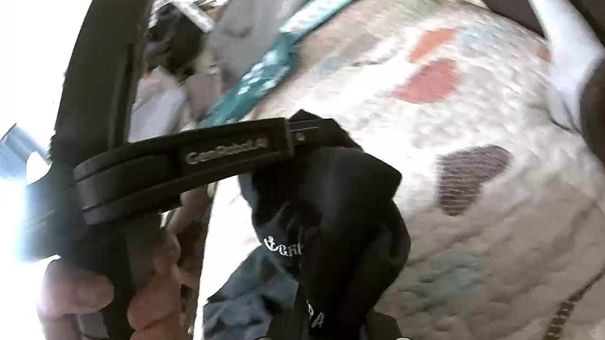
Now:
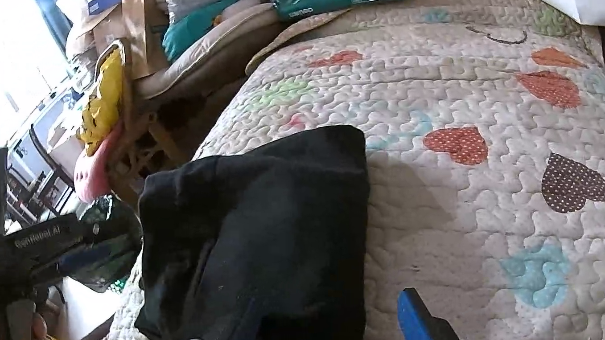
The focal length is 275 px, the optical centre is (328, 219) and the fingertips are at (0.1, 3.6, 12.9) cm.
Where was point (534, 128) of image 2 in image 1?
[422, 140]
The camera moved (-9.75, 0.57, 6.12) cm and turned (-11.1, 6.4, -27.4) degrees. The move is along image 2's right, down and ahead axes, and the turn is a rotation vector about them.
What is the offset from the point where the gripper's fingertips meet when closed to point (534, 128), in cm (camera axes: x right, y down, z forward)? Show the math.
In image 1: (422, 140)
Lens distortion: too large to triangulate
Estimated depth ≈ 21.0 cm
Right of the camera ≈ 21.0 cm
Down from the camera ≈ -9.3 cm
From the fingertips = (right, down, depth) - fingertips = (21.0, -9.3, 21.0) - (0.1, 3.6, 12.9) = (20.9, -12.9, 8.1) cm
Between the fingers? no
